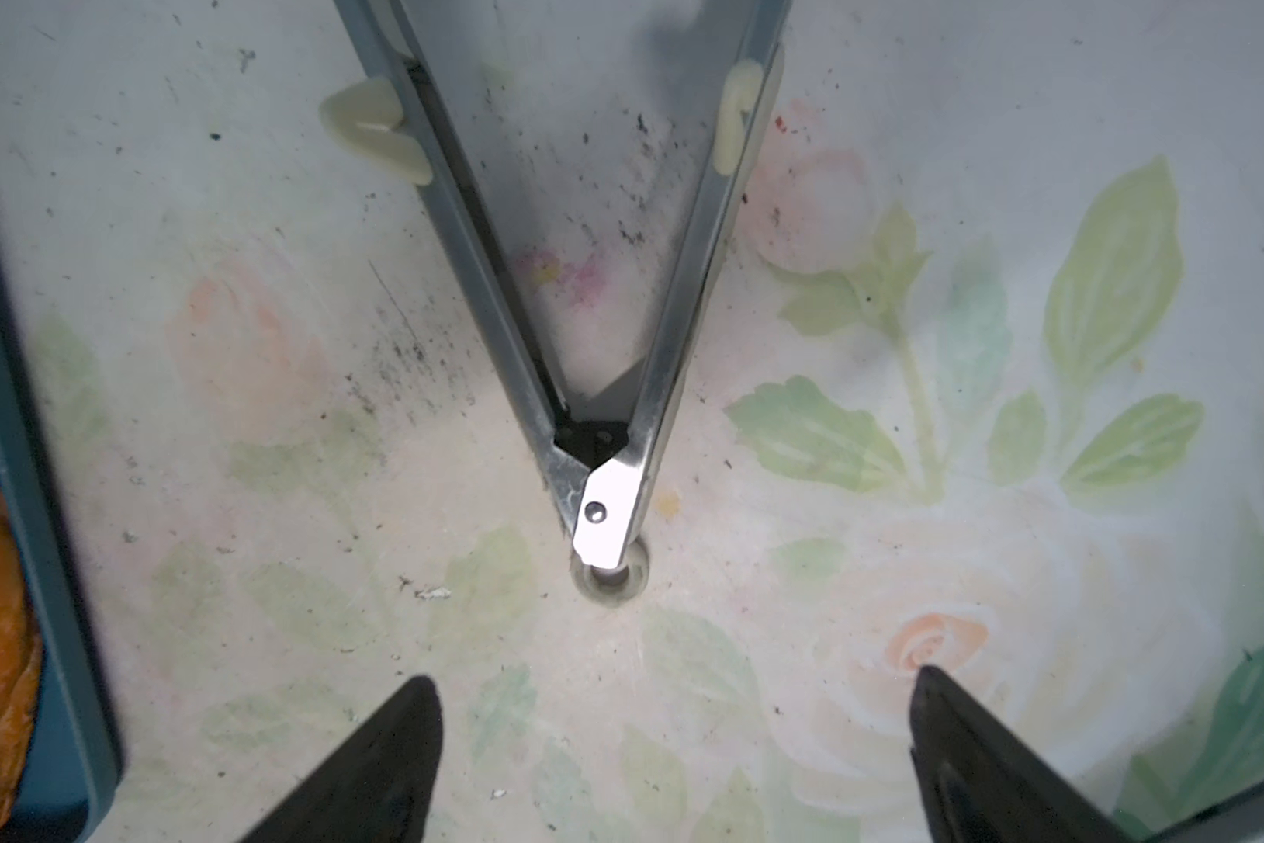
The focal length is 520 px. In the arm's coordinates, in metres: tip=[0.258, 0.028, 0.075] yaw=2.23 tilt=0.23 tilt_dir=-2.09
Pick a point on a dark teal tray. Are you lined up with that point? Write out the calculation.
Dark teal tray: at (62, 802)
Spot straight below the gripper: (681, 518)
Error right in the image ≈ -0.231 m
Error up in the image ≈ -0.114 m
Image right, in the arm's axes = (cos(yaw), sin(yaw)) = (cos(2.23), sin(2.23)) = (-0.612, 0.790)
Image up, in the arm's axes = (-sin(yaw), cos(yaw)) = (-0.790, -0.612)
Move = error right · image right + error up · image up = -0.231 · (-0.612, 0.790) + (-0.114) · (-0.790, -0.612) = (0.231, -0.113) m
Target = tip + move = (0.258, 0.028) + (0.231, -0.113) = (0.489, -0.085) m
Distance to move = √(0.231² + (-0.113)²) = 0.257 m
Lined up (within 0.02 m)? 0.257 ≥ 0.02, so no
